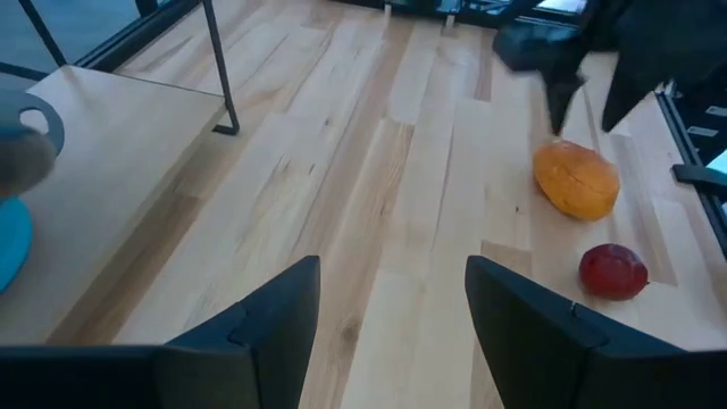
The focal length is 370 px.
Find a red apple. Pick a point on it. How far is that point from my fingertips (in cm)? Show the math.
Where the fingertips would meet: pixel (400, 273), depth ≈ 11.0 cm
Red apple: pixel (611, 268), depth ≈ 30.2 cm
Forward = object depth − fingertip depth = 30.2 − 11.0 = 19.2 cm
Right of the fingertips ≈ 19.4 cm
Down from the fingertips ≈ 3.1 cm
Straight-line distance = √(forward² + right² + down²) = √(19.2² + 19.4² + 3.1²) = 27.5 cm
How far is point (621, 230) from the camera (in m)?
0.374
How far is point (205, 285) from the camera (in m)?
0.308
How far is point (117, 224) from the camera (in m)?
0.289
